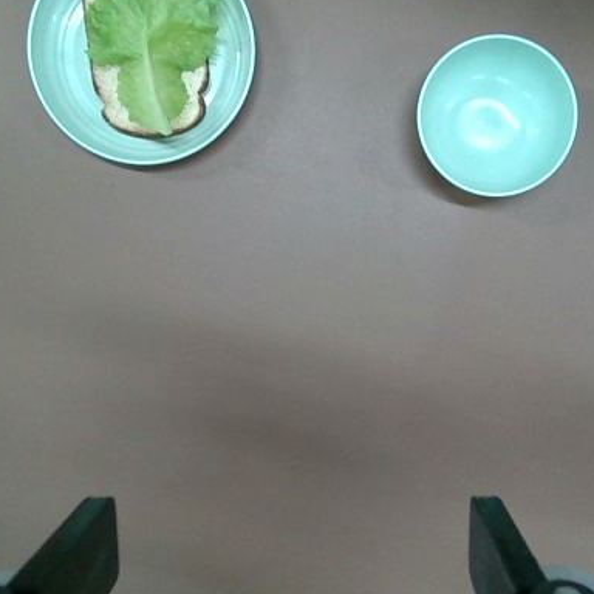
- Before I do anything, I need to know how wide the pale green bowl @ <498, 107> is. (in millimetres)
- Best guess: 134 millimetres.
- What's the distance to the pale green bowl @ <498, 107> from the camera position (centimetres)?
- 53.5 centimetres, roughly.
